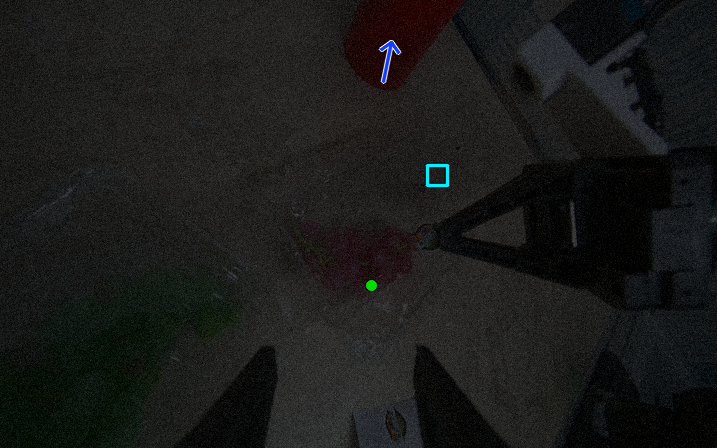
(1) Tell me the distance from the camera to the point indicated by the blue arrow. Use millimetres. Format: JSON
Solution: {"answer_mm": 307}
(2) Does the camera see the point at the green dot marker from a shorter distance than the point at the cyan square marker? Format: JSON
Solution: {"answer": true}
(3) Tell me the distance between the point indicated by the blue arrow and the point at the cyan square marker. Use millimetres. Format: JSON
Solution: {"answer_mm": 169}
